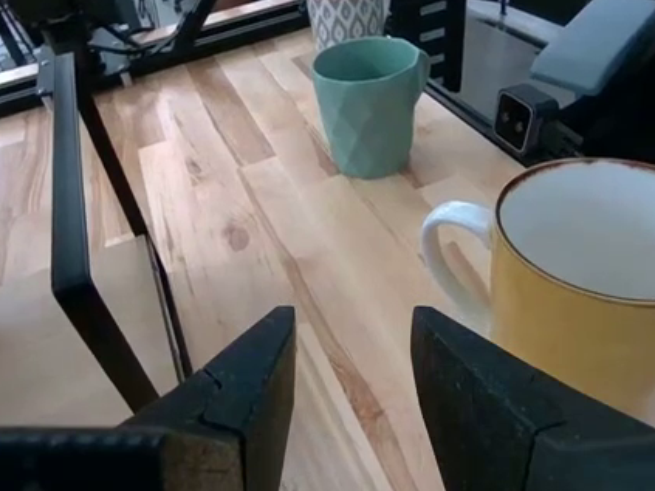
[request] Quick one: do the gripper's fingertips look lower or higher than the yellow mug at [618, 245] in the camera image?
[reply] lower
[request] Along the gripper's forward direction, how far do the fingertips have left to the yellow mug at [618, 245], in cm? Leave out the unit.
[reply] 12.3
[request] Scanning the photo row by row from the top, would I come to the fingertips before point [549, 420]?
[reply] yes
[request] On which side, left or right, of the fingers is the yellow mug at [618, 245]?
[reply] right
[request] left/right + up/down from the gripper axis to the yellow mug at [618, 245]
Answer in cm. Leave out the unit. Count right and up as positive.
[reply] 13.2, -2.6
